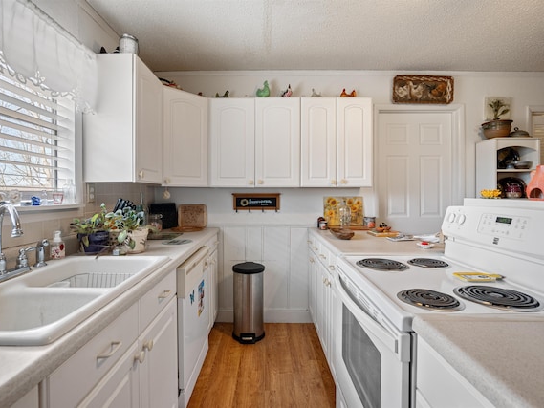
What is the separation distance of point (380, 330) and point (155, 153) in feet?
6.01

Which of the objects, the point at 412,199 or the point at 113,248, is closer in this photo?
the point at 113,248

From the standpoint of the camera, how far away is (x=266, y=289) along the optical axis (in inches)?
107

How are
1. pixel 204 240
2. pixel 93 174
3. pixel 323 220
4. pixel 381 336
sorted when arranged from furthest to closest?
pixel 323 220 → pixel 204 240 → pixel 93 174 → pixel 381 336

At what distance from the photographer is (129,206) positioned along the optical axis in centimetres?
187

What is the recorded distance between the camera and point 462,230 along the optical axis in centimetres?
137

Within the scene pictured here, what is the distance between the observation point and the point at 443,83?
2767 millimetres

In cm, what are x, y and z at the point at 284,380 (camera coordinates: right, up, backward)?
(8, -122, -183)

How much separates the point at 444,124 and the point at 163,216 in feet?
9.92

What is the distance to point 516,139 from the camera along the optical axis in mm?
2561

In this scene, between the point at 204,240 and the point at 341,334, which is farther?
the point at 204,240

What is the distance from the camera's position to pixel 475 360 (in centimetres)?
55

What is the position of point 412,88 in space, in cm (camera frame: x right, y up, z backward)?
(142, 117, -276)

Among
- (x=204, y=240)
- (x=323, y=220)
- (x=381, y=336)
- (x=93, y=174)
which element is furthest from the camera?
(x=323, y=220)

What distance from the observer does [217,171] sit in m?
2.47

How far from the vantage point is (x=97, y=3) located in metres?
1.73

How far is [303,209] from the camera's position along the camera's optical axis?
9.13 feet

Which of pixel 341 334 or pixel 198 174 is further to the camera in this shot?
pixel 198 174

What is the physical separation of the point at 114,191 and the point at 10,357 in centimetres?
165

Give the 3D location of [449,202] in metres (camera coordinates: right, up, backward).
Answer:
(1.86, 0.02, -2.88)

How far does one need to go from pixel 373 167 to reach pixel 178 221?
2.10 meters

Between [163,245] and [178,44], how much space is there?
66.7 inches

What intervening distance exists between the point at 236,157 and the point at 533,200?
1992 mm
